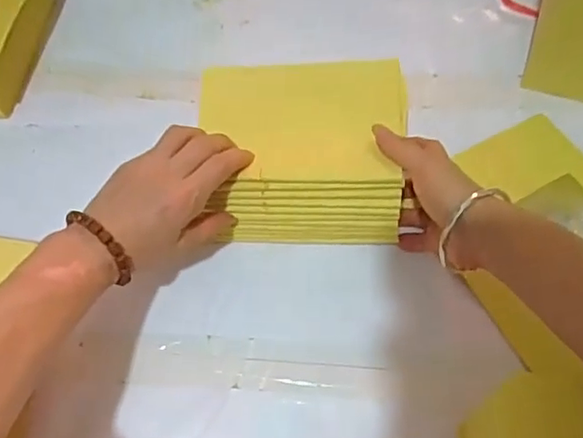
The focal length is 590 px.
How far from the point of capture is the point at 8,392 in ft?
0.990

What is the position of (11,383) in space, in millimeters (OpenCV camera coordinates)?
(-145, 85, 304)

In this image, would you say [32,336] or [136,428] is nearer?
[32,336]

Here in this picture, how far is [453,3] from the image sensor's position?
609 millimetres

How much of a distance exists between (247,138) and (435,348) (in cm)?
21.9

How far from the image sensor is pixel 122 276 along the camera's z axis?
15.49 inches

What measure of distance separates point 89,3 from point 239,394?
1.448ft

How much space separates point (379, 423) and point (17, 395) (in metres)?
0.251

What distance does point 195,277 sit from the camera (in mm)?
489

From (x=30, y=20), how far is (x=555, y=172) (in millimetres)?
529

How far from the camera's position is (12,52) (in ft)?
1.886

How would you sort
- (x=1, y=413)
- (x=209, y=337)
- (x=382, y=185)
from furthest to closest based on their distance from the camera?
(x=209, y=337)
(x=382, y=185)
(x=1, y=413)

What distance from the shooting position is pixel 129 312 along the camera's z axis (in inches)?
18.80

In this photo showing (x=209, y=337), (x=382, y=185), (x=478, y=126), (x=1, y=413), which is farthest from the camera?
(x=478, y=126)

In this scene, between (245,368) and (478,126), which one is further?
(478,126)

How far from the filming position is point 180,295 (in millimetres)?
483

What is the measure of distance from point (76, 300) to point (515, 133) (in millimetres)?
396

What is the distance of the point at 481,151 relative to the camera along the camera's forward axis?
0.525m

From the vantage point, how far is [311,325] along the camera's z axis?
47.0 cm

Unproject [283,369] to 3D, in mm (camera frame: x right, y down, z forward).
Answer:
(-6, 117, 456)

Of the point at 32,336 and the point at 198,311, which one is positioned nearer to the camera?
the point at 32,336

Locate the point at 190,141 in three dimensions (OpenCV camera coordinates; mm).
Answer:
(-71, -54, 414)

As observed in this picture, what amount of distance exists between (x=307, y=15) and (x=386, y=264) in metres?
0.283
